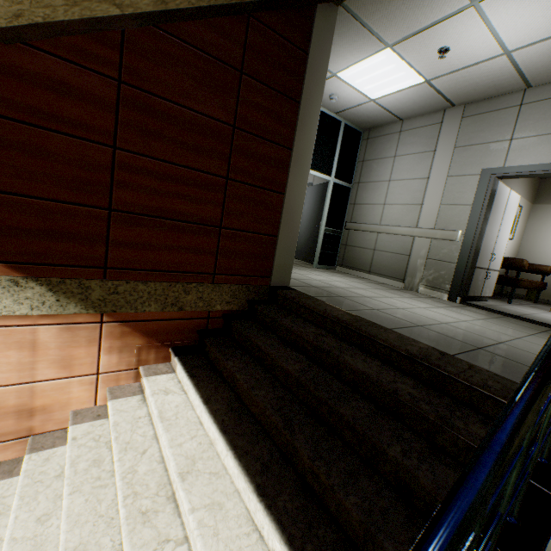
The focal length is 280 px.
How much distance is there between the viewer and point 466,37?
3.29 metres

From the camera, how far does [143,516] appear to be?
5.13 feet

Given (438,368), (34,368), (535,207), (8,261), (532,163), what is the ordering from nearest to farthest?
(438,368)
(8,261)
(34,368)
(532,163)
(535,207)

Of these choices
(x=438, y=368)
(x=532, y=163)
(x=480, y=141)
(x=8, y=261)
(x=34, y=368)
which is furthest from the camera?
(x=480, y=141)

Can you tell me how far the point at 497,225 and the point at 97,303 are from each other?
20.5 ft

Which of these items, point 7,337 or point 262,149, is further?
point 262,149

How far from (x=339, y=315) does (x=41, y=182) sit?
2597 mm

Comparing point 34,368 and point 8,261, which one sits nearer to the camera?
point 8,261

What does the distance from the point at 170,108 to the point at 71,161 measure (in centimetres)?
92

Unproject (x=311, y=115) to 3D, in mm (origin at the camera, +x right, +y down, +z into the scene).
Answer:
(413, -1844, 3182)

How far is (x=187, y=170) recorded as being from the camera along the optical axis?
260cm

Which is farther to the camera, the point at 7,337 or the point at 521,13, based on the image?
the point at 521,13

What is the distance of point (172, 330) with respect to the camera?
2.85 m

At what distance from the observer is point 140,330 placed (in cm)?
268

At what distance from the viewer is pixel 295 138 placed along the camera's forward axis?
3.13m

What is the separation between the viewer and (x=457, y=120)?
4.74m

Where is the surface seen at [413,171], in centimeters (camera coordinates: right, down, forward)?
(269, -202, 536)

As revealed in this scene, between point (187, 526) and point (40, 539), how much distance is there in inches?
38.1

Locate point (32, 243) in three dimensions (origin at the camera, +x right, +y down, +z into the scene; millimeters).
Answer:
(-1850, -246, 2096)

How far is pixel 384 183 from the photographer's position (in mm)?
5871

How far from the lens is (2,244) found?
2.00 m

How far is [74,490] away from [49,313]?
1281mm

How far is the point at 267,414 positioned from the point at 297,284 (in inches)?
84.4
